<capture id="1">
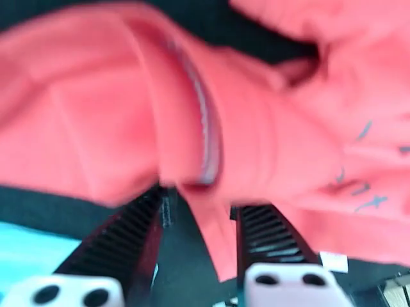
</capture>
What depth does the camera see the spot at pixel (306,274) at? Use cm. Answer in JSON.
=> {"answer_cm": 7.8}
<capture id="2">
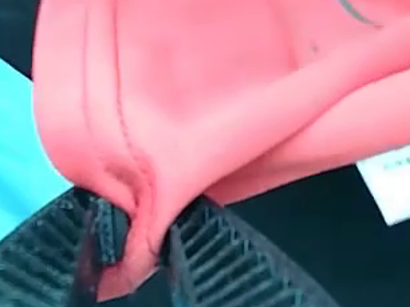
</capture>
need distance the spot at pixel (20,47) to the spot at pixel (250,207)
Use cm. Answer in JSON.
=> {"answer_cm": 12.6}
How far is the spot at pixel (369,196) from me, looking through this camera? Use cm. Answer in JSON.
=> {"answer_cm": 27.9}
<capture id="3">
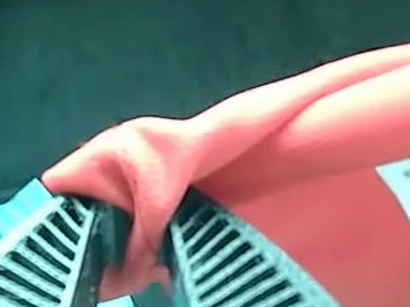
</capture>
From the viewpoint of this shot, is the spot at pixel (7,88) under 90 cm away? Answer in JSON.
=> {"answer": true}
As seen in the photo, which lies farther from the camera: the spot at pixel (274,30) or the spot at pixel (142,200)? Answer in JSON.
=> {"answer": "spot at pixel (274,30)"}
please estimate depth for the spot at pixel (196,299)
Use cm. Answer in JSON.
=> {"answer_cm": 9.9}
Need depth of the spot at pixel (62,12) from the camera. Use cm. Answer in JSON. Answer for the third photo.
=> {"answer_cm": 43.7}
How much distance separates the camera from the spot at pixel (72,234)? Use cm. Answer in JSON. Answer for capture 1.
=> {"answer_cm": 17.1}
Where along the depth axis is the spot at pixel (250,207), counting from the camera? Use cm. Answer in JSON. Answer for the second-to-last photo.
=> {"answer_cm": 28.2}
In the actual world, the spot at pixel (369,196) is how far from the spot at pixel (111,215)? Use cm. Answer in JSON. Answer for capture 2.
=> {"answer_cm": 18.1}
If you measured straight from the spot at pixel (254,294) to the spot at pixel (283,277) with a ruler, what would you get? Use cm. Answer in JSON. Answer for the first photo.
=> {"answer_cm": 1.0}
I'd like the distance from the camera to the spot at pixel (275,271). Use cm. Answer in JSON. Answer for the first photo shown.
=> {"answer_cm": 7.9}
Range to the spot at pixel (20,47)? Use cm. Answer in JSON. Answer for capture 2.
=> {"answer_cm": 26.9}
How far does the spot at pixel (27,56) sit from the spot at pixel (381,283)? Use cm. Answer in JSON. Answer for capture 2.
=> {"answer_cm": 19.1}
